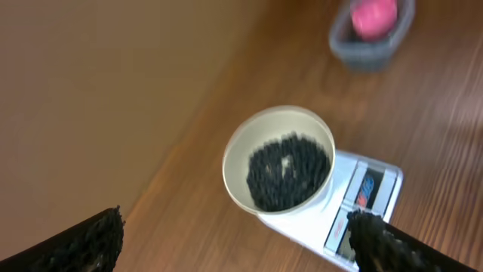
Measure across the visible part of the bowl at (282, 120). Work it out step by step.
True span ≈ 16.0 cm
Edge pixels: (278, 106), (278, 214)
Apparent span = 214 − 106 = 108 px
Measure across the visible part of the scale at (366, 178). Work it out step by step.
True span ≈ 15.5 cm
Edge pixels: (307, 247), (358, 155)
Apparent span = √((358 − 307)² + (247 − 155)²) = 105 px
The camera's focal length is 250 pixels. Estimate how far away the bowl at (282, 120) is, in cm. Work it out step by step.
Depth = focal length × true span / apparent span = 250 × 16.0 / 108 = 37.0 cm
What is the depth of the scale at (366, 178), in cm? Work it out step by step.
Depth = focal length × true span / apparent span = 250 × 15.5 / 105 = 36.9 cm
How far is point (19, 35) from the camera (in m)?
0.36
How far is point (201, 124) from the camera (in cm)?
60.0
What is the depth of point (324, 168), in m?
0.34
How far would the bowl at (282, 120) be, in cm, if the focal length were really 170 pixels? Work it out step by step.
Depth = focal length × true span / apparent span = 170 × 16.0 / 108 = 25.2 cm
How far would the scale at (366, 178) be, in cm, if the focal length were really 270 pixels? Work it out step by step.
Depth = focal length × true span / apparent span = 270 × 15.5 / 105 = 39.9 cm
